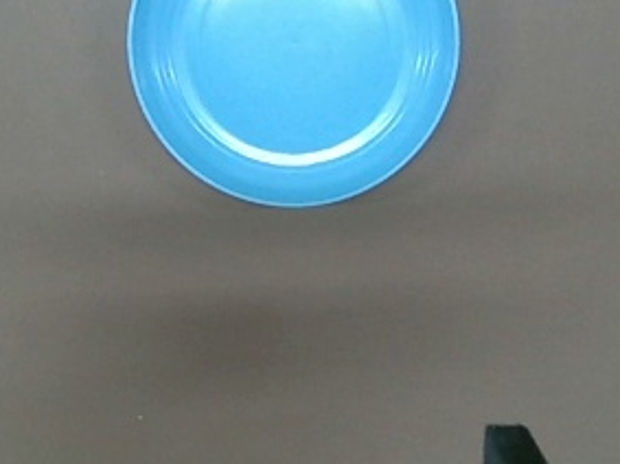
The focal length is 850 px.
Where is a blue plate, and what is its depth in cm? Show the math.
Position in the image: (294, 14)
Endpoints: (128, 40), (458, 40)
Span in pixels = 458 − 128 = 330 px
True span ≈ 19.8 cm
Depth = focal length × true span ÷ span in pixels = 850 × 19.8 ÷ 330 = 51.0 cm
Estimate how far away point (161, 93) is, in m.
0.52
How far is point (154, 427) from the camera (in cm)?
56.0
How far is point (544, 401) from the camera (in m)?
0.56
